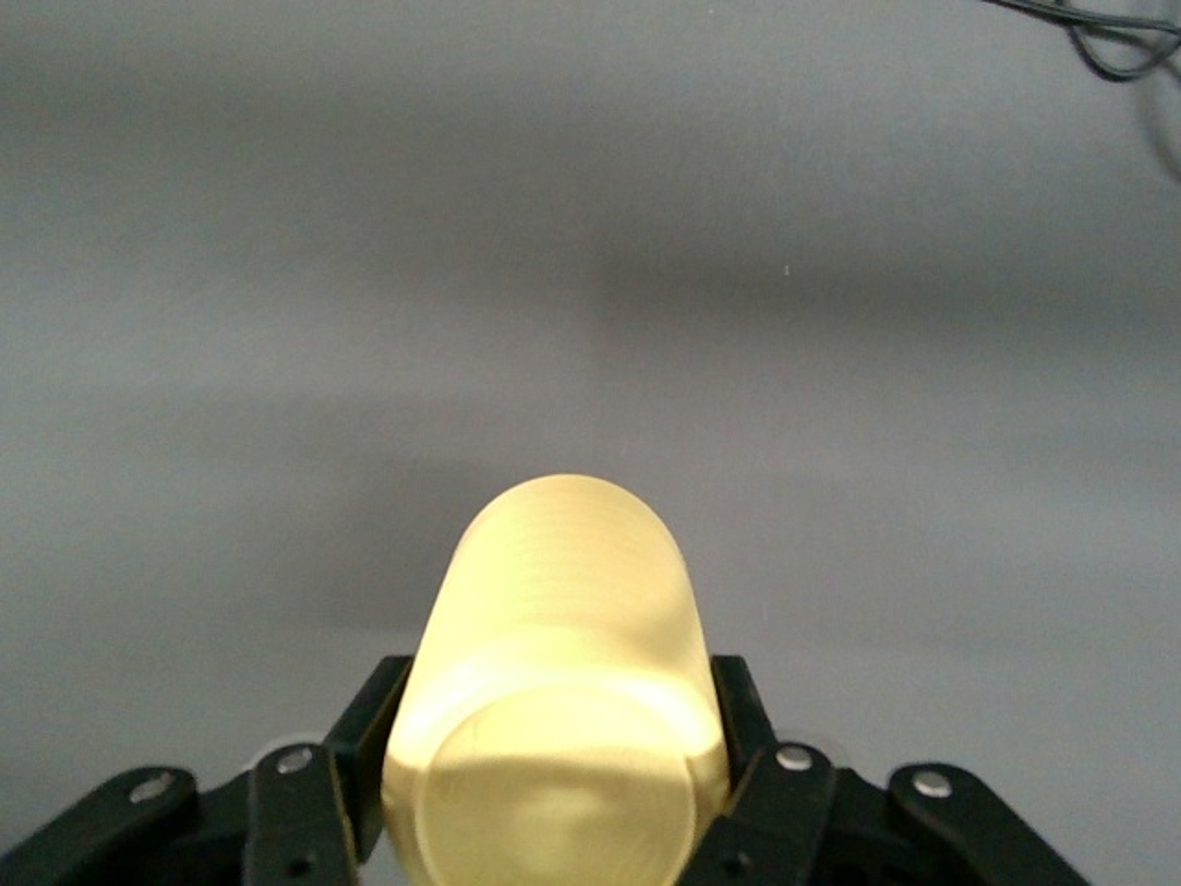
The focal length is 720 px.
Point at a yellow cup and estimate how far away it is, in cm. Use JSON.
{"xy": [556, 755], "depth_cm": 11.6}
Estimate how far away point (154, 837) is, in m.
0.099
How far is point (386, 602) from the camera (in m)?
0.360
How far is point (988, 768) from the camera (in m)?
0.376
